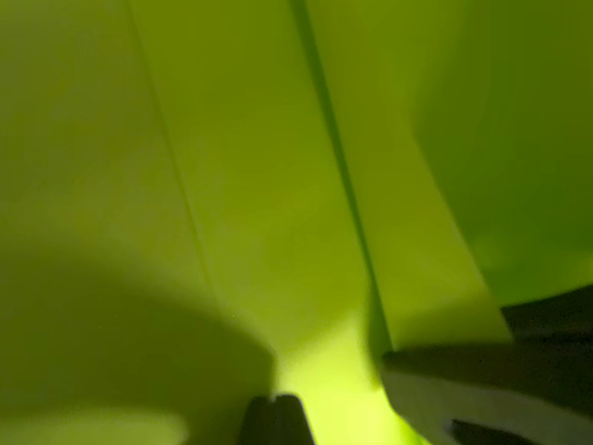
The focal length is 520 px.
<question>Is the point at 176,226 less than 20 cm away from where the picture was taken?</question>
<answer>yes</answer>
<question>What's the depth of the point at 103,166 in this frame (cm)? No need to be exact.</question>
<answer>7 cm</answer>
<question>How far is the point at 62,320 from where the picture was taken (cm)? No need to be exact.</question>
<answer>8 cm</answer>
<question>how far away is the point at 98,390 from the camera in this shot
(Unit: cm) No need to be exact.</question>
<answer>8 cm</answer>
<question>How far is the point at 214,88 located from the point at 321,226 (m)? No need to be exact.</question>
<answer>0.03 m</answer>
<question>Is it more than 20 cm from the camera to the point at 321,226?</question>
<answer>no</answer>
